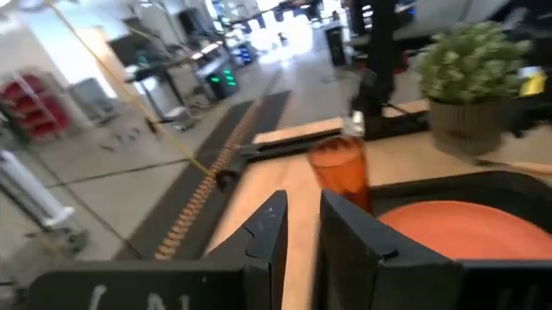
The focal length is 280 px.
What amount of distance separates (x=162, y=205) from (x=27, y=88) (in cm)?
450.6

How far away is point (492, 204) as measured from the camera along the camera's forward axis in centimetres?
43.1

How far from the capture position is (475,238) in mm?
383

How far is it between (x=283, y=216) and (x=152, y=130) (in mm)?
4757

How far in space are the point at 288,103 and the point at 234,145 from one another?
928mm

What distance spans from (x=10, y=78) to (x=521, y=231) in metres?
6.784

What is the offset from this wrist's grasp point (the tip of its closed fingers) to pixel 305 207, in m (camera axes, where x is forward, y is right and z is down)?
(0.466, 0.047, 0.085)

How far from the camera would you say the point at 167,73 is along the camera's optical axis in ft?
14.080

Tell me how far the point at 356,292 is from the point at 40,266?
2906 mm

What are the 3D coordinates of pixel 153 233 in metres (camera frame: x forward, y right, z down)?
(2.106, -0.949, 0.579)

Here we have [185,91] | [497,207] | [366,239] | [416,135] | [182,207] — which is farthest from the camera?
[185,91]

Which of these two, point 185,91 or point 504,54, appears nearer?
point 504,54

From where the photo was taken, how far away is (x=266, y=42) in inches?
207.02

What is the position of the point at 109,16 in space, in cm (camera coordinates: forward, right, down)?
(484.2, -295.2, -247.6)

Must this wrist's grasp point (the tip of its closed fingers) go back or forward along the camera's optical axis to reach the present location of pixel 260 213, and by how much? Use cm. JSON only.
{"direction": "back", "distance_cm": 2.6}

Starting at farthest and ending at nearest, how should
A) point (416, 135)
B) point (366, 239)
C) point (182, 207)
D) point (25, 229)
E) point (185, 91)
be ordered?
1. point (185, 91)
2. point (25, 229)
3. point (182, 207)
4. point (416, 135)
5. point (366, 239)

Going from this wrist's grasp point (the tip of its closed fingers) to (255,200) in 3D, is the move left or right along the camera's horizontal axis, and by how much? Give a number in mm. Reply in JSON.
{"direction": "left", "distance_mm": 62}

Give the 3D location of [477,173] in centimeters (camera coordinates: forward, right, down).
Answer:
(47.6, 34.3, 2.7)

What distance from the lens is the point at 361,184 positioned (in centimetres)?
42.7

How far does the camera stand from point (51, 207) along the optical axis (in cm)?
265.0

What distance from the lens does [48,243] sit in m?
2.348

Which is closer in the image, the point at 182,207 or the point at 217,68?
the point at 182,207

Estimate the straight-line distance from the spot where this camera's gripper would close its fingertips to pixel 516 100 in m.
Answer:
0.420

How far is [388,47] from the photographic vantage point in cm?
57.8

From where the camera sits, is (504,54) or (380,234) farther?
(504,54)

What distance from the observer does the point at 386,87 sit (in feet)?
2.071

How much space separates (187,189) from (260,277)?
259.2 cm
